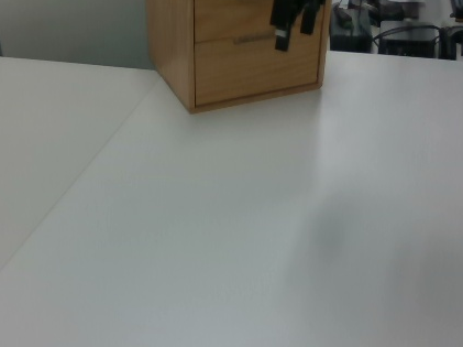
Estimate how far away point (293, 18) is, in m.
1.076
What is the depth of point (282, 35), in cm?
109.0
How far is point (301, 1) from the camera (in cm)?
107.0
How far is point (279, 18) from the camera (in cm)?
108.3
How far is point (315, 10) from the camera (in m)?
1.141
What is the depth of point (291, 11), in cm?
107.6
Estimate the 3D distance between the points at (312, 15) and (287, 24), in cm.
10.0
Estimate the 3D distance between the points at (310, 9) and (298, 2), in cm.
8.1
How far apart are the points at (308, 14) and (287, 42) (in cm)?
9.5
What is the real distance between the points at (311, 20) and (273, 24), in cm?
12.0
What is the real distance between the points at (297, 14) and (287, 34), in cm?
3.4
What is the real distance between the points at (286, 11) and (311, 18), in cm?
12.3
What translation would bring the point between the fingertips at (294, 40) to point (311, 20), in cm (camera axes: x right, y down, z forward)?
3.2, -3.7, 1.0
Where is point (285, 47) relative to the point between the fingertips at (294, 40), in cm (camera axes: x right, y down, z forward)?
-2.3, 2.3, -3.9
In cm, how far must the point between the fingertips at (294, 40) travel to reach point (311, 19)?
5.1
